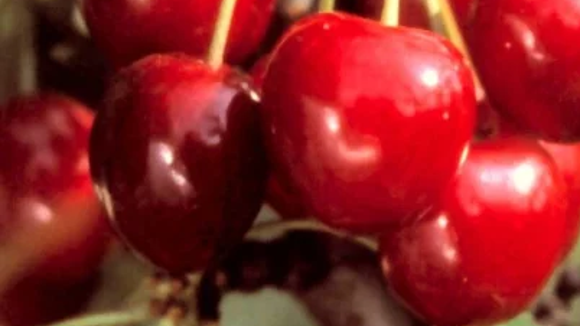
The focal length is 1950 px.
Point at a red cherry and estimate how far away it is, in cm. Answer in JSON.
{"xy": [367, 117], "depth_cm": 19.6}
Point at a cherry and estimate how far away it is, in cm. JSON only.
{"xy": [178, 159], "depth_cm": 20.3}
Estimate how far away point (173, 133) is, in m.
0.202
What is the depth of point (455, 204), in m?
0.213
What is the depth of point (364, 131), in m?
0.196
